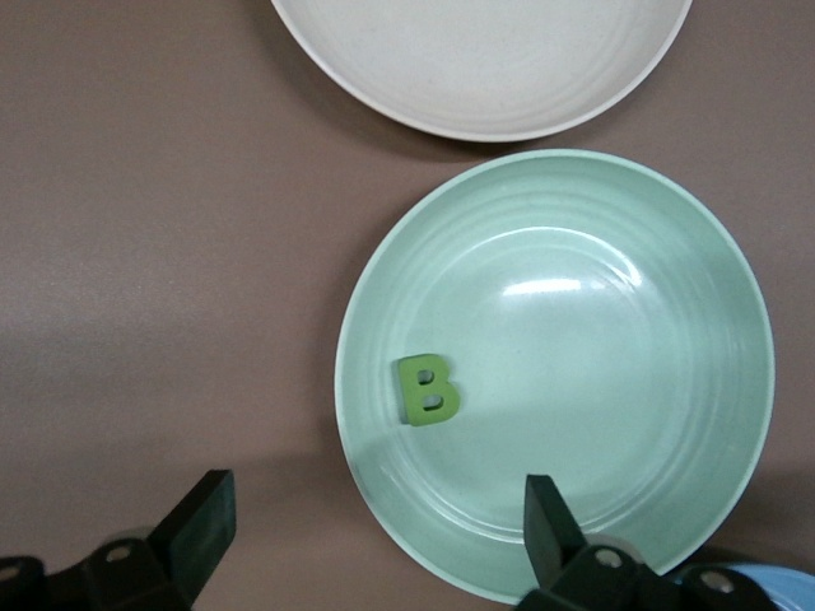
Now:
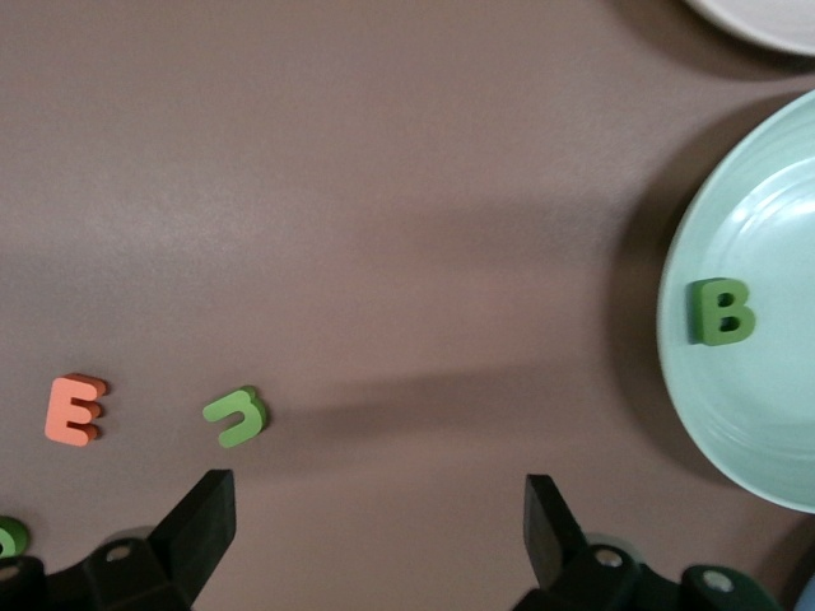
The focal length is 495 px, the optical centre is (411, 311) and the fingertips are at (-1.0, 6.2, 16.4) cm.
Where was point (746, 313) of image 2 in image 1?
[449, 390]
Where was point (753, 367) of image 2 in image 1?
[472, 445]
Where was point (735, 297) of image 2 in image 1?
[435, 373]
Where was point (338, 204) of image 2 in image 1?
out of view
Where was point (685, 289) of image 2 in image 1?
[390, 366]
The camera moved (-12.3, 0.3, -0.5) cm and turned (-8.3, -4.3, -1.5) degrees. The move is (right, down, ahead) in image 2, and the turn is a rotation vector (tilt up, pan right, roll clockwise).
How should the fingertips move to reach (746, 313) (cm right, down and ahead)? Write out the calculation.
Same point in image 1: (449, 390)
Lens distortion: small
With the camera's turn undone = (449, 390) rotated by (8.3, 4.3, 1.5) degrees = (485, 319)
Parallax in x = 485 - 746 = -261 px
Pixels from centre = 485 - 411 = 74 px
Depth = (focal length × move right - pixels from centre × move ahead) / parallax = (495 × (-12.3) - 74 × (-0.5)) / (-261) = (-6088.5 - (-37)) / (-261) = -6051.5 / (-261) = 23.2 cm
Right of the camera ≈ 15.9 cm
Down from the camera ≈ 0.1 cm
From the fingertips = (right, down, depth) - fingertips = (15.9, 0.1, 23.2) - (-1.0, 6.2, 16.4) = (16.9, -6.1, 6.8) cm
If I closed now, would that point be between the fingertips? no
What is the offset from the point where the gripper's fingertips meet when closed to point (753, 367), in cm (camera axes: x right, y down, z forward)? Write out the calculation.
Same point in image 1: (472, 445)
Lens distortion: small
With the camera's turn undone = (472, 445) rotated by (8.3, 4.3, 1.5) degrees = (505, 374)
Parallax in x = 505 - 753 = -248 px
Pixels from centre = 505 - 411 = 94 px
Depth = (focal length × move right - pixels from centre × move ahead) / parallax = (495 × (-12.3) - 94 × (-0.5)) / (-248) = (-6088.5 - (-47)) / (-248) = -6041.5 / (-248) = 24.4 cm
Right of the camera = (x - centre x) × depth / focal length = (753 - 411) × 24.4 / 495 = 16.9 cm
Down from the camera = (y - centre y) × depth / focal length = (367 - 311) × 24.4 / 495 = 2.8 cm
From the fingertips = (right, down, depth) - fingertips = (16.9, 2.8, 24.4) - (-1.0, 6.2, 16.4) = (17.9, -3.4, 8.0) cm
If I closed now, would that point be between the fingertips? no
